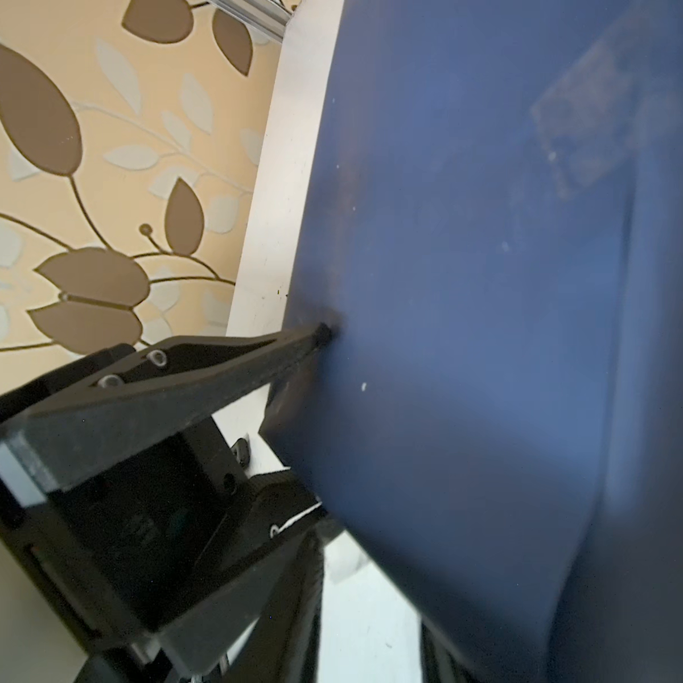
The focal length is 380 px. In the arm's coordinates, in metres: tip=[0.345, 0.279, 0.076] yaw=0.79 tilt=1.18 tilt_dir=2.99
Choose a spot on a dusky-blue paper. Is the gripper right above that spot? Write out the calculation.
Dusky-blue paper: at (492, 354)
Going straight down, the gripper lands at: (365, 550)
Error right in the image ≈ 0.052 m
Error up in the image ≈ 0.032 m
Image right, in the arm's axes = (cos(yaw), sin(yaw)) = (cos(0.79), sin(0.79)) = (0.704, 0.710)
Image up, in the arm's axes = (-sin(yaw), cos(yaw)) = (-0.710, 0.704)
Move = error right × image right + error up × image up = 0.052 × (0.704, 0.710) + 0.032 × (-0.710, 0.704) = (0.014, 0.059) m
New position = tip + move = (0.345, 0.279) + (0.014, 0.059) = (0.359, 0.338) m
Length of the move = √(0.014² + 0.059²) = 0.061 m
Lined up (within 0.02 m)? 0.061 ≥ 0.02, so no
